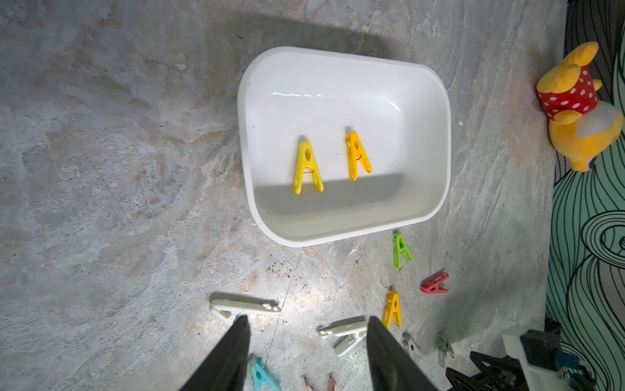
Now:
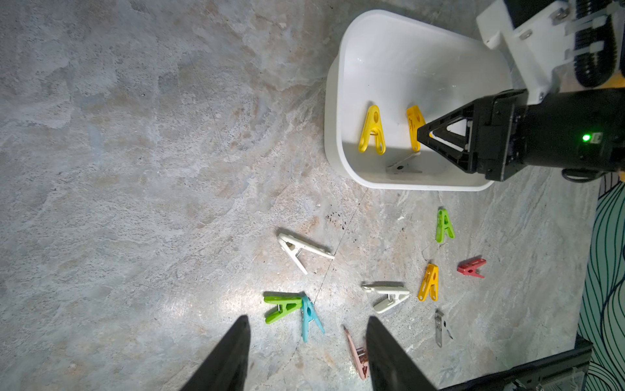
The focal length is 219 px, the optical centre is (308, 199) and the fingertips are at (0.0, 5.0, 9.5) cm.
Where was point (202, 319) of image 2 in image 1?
out of view
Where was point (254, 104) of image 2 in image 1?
[159, 163]
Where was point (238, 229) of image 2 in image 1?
[161, 306]
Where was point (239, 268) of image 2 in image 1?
[169, 348]
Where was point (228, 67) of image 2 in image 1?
[117, 127]
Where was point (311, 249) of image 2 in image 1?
[252, 309]
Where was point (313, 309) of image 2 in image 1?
[265, 370]
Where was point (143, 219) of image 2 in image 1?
[31, 323]
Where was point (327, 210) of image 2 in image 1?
[267, 262]
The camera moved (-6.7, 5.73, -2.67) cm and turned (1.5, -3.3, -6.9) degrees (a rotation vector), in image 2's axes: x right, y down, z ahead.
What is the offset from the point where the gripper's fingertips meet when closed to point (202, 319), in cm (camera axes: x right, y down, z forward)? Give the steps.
Same point in image 1: out of view, so can't triangulate
Depth by eye ≈ 25.2 cm
Right of the camera ≈ -12.2 cm
Down from the camera ≈ 12.9 cm
Offset = (right, down, depth) - fingertips = (-12.2, 12.9, 25.2) - (0.0, 5.0, 9.5) = (-12.2, 7.9, 15.7) cm
Between the fingers? no
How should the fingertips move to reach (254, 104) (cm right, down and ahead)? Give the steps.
Same point in image 1: (159, 163)
Lens distortion: small
Without the rotation = (159, 163) rotated by (-1.5, 3.3, 6.9) degrees = (182, 154)
Disparity in x = 182 - 254 = -72 px
Pixels from centre = 182 - 308 = -126 px
Depth = (focal length × move right - pixels from centre × move ahead) / disparity = (219 × (-6.7) - (-126) × (-2.67)) / (-72) = (-1467.3 - 336.42) / (-72) = -1803.72 / (-72) = 25.1 cm
Right of the camera ≈ -6.2 cm
Down from the camera ≈ -10.2 cm
Offset = (right, down, depth) - fingertips = (-6.2, -10.2, 25.1) - (0.0, 5.0, 9.5) = (-6.2, -15.2, 15.6) cm
Between the fingers? no
